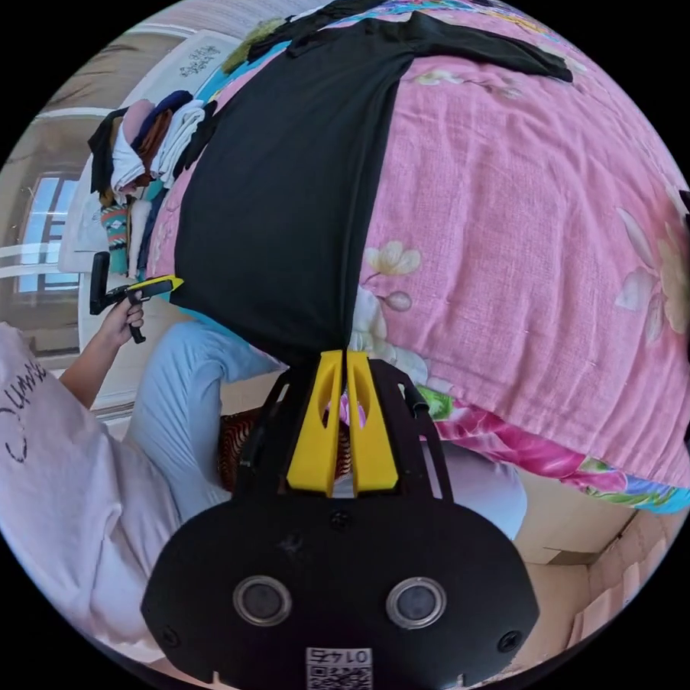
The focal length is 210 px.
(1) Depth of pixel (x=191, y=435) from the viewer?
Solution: Pixel (x=191, y=435) sits about 32.5 centimetres away.
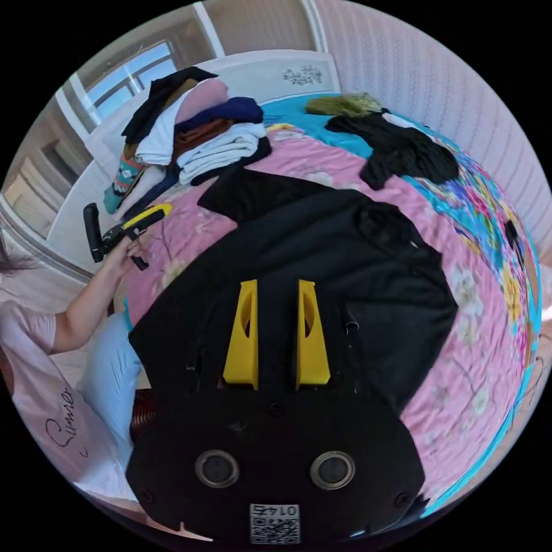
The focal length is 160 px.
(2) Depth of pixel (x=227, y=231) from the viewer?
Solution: Pixel (x=227, y=231) sits about 35.8 centimetres away.
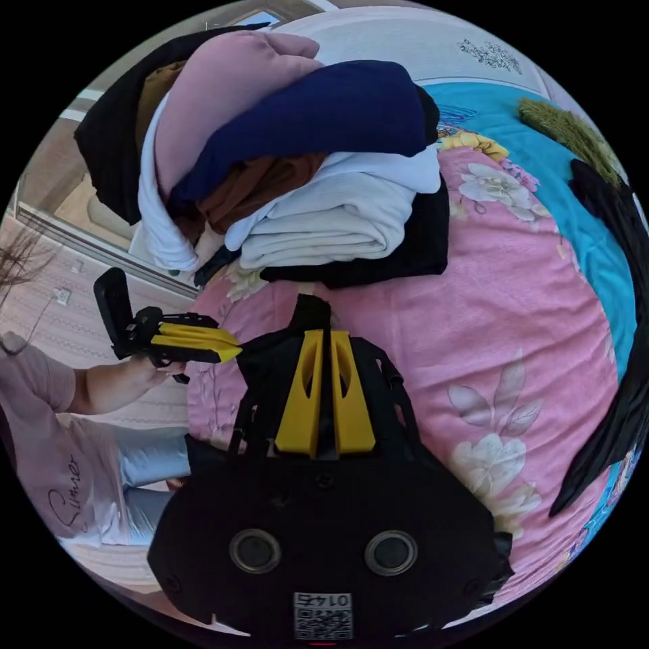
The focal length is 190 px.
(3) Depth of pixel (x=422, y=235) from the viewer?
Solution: Pixel (x=422, y=235) sits about 17.7 centimetres away.
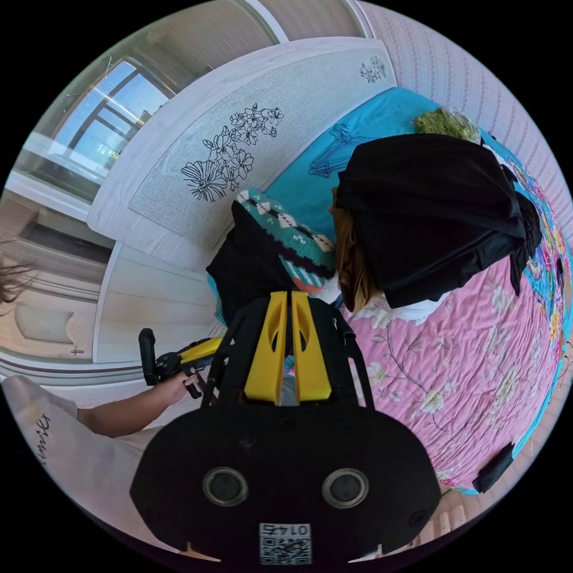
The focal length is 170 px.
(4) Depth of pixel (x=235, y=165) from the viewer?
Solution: Pixel (x=235, y=165) sits about 50.6 centimetres away.
